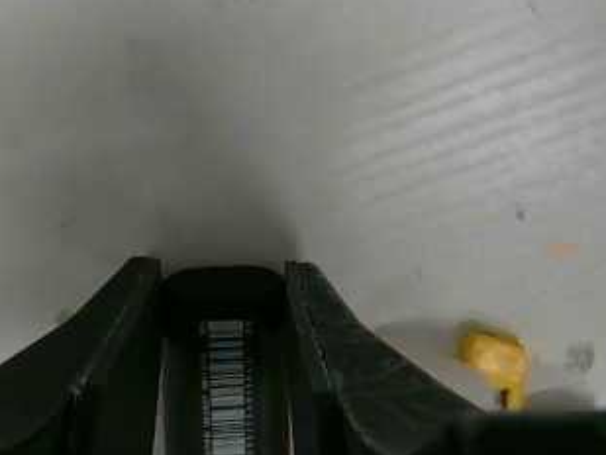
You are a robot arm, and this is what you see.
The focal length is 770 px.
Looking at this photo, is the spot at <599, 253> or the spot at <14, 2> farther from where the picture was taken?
The spot at <599, 253>

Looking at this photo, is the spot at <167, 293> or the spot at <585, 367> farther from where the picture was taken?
The spot at <585, 367>

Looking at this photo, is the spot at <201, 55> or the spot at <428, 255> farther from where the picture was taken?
The spot at <428, 255>

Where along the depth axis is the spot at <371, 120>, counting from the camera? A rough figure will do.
About 14 cm

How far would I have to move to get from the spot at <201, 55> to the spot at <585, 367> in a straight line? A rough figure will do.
About 10 cm

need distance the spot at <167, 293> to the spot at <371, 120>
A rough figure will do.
About 5 cm

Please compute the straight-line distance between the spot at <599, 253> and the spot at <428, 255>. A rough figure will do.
About 3 cm

